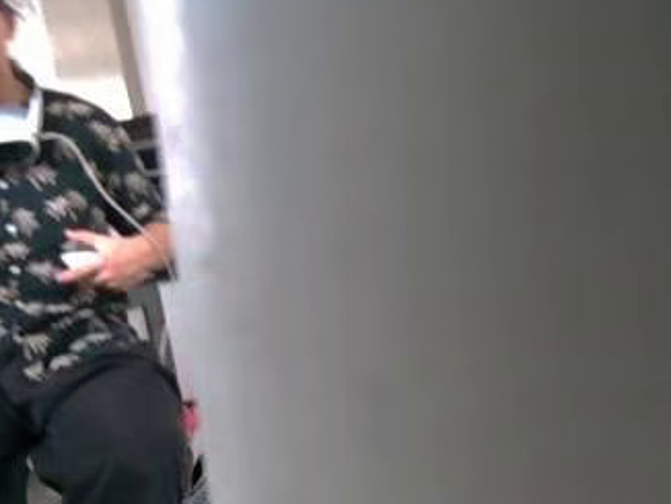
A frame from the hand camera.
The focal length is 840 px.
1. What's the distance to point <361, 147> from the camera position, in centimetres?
4.7
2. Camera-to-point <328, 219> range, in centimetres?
4.9
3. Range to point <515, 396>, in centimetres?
4.7
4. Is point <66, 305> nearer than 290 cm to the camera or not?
yep
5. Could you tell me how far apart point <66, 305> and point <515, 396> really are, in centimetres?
162.5
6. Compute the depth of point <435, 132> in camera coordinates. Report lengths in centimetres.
4.5
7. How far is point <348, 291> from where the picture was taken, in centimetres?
5.0
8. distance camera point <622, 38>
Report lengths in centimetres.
4.2
